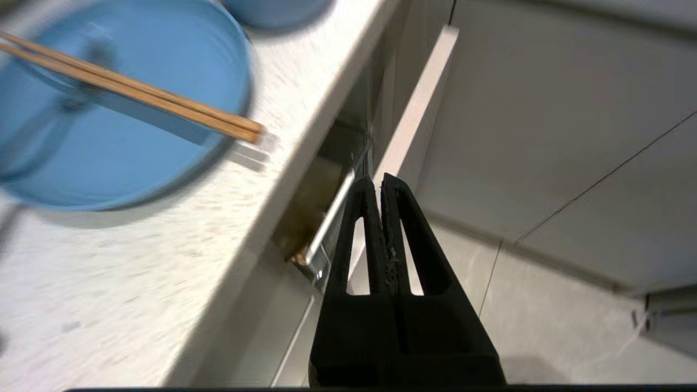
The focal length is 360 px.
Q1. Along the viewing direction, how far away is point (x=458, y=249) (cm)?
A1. approximately 105.3 cm

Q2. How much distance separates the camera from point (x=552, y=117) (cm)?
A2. approximately 53.1 cm

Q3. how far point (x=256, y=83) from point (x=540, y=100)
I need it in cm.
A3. approximately 42.5 cm

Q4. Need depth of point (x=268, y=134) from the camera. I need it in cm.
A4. approximately 26.9 cm

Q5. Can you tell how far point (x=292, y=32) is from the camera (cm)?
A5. approximately 30.9 cm

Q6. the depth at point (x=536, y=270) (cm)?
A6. approximately 100.4 cm

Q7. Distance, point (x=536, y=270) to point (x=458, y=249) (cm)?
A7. approximately 22.5 cm

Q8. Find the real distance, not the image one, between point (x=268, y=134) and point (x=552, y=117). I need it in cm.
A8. approximately 46.3 cm

